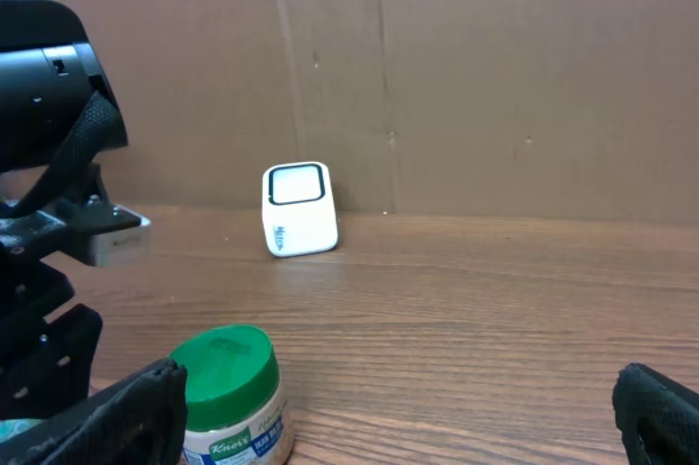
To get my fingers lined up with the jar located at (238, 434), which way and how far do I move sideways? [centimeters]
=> 10.1 centimeters left
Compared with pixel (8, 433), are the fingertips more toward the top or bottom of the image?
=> top
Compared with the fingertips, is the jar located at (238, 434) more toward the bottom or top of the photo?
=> bottom
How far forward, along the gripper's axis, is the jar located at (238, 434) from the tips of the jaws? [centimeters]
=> ~9.8 centimeters
